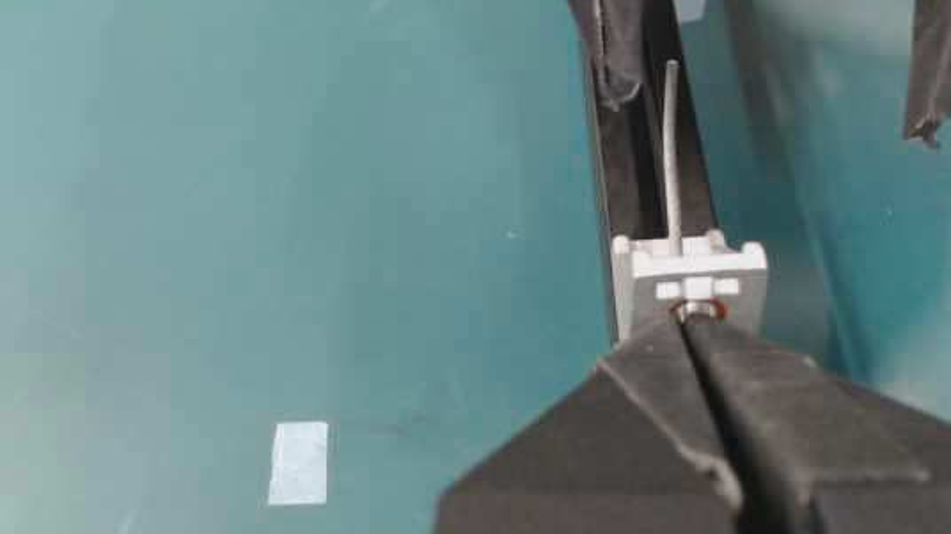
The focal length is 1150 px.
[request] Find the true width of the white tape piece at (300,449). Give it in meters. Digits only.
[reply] 0.010
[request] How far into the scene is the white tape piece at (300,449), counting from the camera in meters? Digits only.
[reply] 0.221
